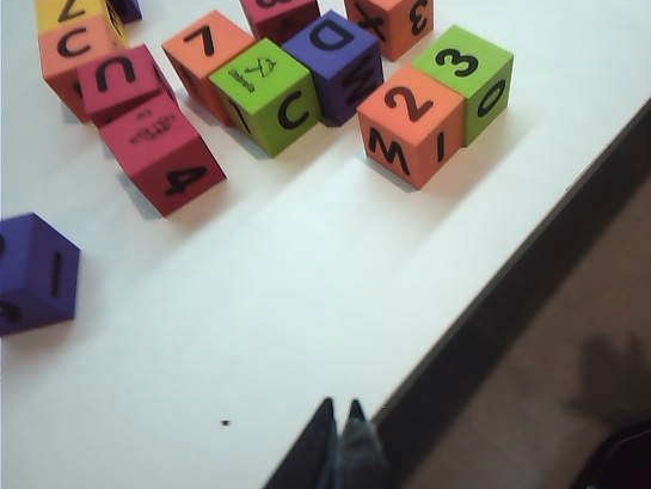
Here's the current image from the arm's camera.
Prompt: To place the pink cube at column 160, row 151 at the green block at column 462, row 61, which direction across the image would it travel, left or right?
1) right
2) left
Response: 1

Prompt: Tell me whether the green block at column 462, row 61 needs to go down or up in the image to reach the pink cube at column 160, row 151.
1) up
2) down
Response: 2

Prompt: Moving the purple block at column 338, row 52 toward the green block at column 462, row 61: is that a move to the left or to the right in this view?
1) left
2) right
Response: 2

Prompt: Does the purple block at column 338, row 52 need to move down or up in the image so that it reaches the pink cube at column 160, row 151?
1) up
2) down
Response: 2

Prompt: Would the pink cube at column 160, row 151 be too wide to fit between fingers spread 20 mm apart?
1) No
2) Yes
Response: 2

